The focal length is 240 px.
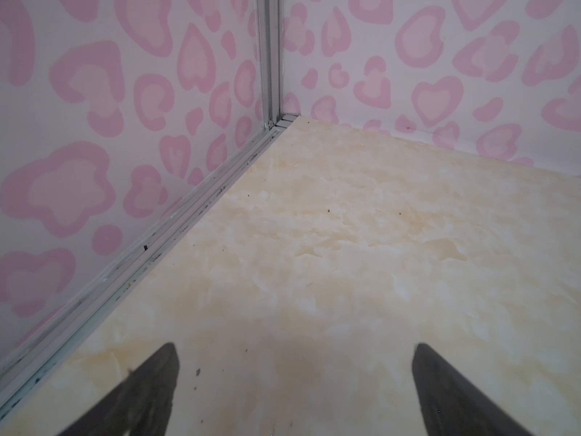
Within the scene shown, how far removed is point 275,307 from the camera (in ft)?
0.70

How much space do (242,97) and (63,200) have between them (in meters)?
0.30

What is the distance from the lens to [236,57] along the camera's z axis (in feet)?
1.29

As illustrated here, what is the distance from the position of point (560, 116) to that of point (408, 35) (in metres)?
0.24

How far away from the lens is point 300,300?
217 millimetres

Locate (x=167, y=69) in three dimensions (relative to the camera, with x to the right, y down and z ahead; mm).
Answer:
(-146, -165, 293)

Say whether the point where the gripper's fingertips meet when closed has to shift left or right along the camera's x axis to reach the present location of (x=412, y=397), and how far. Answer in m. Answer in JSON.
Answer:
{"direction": "right", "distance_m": 0.085}

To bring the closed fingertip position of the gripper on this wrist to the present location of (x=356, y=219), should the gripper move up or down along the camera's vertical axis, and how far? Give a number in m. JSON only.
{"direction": "up", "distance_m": 0.049}

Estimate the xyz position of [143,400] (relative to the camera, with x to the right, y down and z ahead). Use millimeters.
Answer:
(-44, 52, 74)

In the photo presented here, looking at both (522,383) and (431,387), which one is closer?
(431,387)

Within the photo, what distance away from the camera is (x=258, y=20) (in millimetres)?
412

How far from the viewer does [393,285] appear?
0.746ft

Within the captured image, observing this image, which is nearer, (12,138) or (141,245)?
(12,138)

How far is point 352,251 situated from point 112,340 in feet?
0.72

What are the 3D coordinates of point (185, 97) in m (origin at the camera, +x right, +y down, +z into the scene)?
(-0.139, -0.150, 0.326)

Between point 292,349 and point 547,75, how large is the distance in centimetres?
46.9

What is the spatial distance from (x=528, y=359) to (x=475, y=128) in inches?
13.51

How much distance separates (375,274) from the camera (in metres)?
0.23

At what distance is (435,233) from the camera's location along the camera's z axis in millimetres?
273

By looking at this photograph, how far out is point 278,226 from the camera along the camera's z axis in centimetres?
27.7

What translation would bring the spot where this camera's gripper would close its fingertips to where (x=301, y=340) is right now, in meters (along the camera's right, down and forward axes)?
(0.008, 0.040, 0.100)

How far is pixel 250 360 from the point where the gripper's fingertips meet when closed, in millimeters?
107

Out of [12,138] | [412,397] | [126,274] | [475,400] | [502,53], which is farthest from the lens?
[502,53]

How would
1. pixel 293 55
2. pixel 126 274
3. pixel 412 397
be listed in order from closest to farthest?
pixel 412 397
pixel 126 274
pixel 293 55

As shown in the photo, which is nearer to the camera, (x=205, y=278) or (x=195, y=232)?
(x=205, y=278)

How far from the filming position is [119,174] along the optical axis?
0.904 feet

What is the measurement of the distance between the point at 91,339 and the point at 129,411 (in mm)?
171
